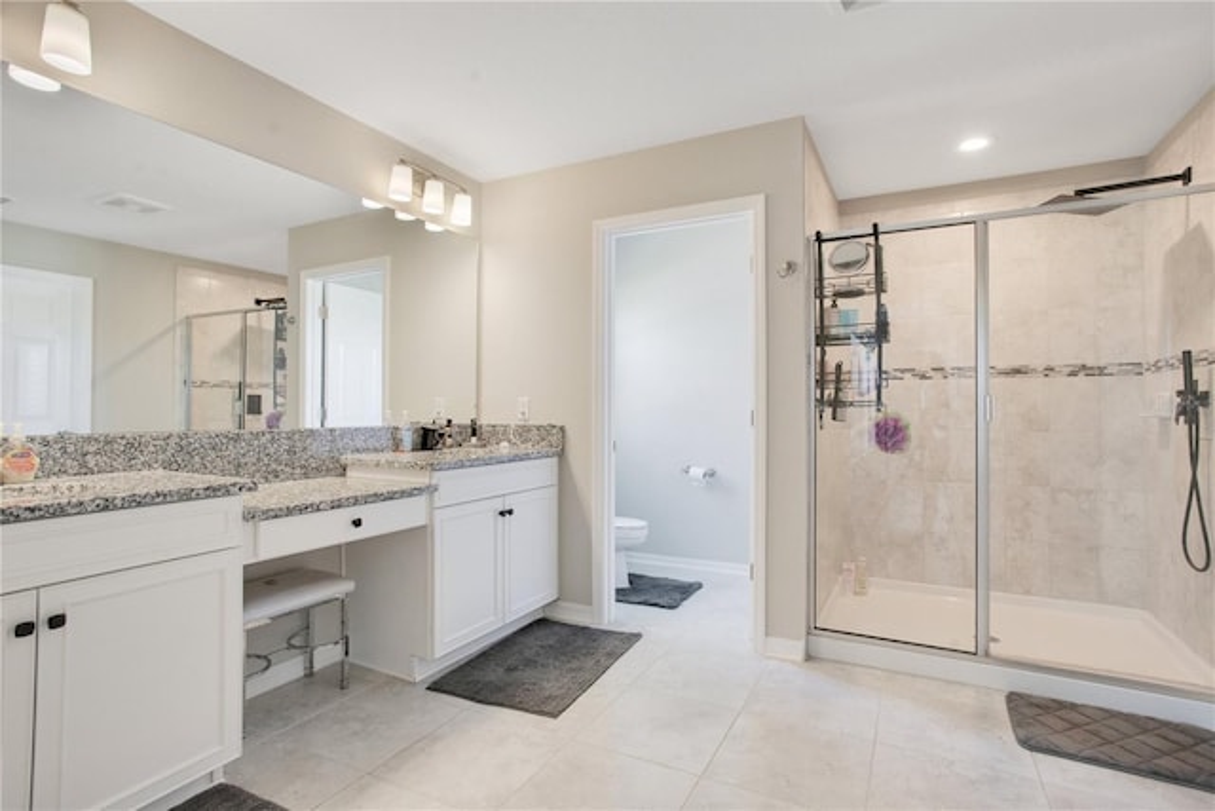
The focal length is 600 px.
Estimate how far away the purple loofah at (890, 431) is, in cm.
343.0
